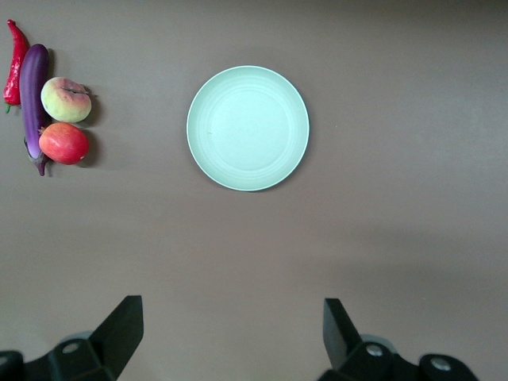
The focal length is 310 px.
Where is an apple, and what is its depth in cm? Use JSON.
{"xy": [66, 99], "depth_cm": 54.4}
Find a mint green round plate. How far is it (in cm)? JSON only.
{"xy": [248, 119], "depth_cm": 58.3}
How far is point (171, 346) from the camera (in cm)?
67.4
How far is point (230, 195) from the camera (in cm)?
61.1
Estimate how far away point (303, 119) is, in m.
0.564
